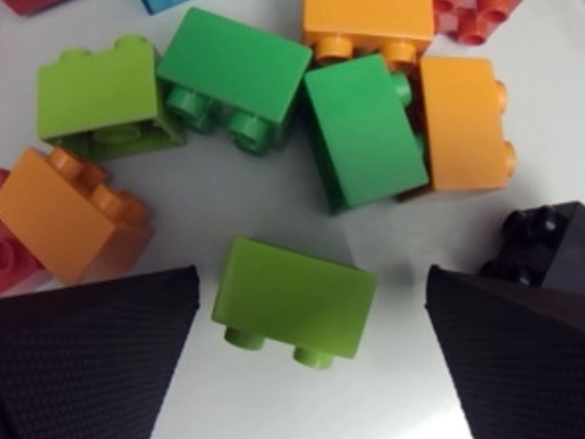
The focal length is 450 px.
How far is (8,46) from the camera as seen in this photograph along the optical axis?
125mm

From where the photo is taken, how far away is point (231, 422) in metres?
0.12

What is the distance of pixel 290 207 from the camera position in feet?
0.41

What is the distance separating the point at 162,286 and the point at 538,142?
0.383ft

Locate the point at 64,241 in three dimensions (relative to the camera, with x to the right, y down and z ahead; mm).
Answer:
(-51, 6, 92)

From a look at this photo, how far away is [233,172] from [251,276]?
0.132 feet

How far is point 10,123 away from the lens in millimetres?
124

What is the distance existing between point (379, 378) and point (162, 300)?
6.6cm

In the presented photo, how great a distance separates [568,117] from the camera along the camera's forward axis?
12.6 centimetres

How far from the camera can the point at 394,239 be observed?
123mm

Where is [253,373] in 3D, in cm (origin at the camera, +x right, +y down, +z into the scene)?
(-1.1, 4.4, 12.1)

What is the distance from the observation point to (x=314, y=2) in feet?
0.31

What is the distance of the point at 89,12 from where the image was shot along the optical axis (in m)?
0.13

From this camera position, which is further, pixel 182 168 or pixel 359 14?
pixel 182 168

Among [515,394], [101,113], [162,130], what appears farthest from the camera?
[162,130]

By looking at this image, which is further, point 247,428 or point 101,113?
point 247,428

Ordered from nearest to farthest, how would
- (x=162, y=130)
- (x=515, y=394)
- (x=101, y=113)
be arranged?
(x=515, y=394), (x=101, y=113), (x=162, y=130)

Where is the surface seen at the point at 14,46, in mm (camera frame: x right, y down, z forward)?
(-98, -56, 125)

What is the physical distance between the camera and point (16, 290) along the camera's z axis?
10.8cm

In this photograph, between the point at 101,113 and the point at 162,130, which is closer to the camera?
the point at 101,113

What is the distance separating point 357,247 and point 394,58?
0.171ft

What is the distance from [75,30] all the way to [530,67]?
152 mm

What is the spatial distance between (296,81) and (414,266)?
0.06 metres
